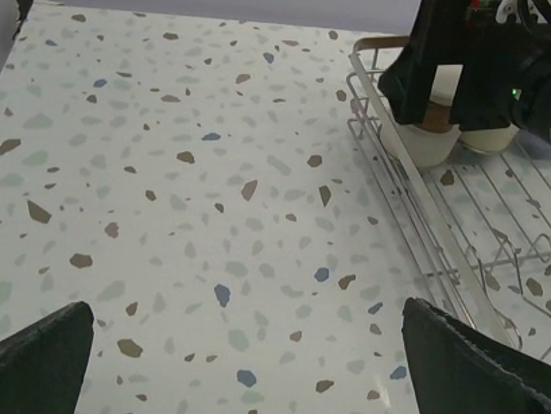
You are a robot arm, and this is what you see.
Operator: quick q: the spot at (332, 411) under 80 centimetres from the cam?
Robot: yes
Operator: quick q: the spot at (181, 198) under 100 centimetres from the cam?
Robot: yes
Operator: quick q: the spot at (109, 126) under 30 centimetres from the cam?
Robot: no
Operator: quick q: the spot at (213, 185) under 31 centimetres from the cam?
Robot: no
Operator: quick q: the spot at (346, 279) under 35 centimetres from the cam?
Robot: no
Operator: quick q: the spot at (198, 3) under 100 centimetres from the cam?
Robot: yes
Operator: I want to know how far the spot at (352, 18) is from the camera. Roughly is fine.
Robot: 70 centimetres
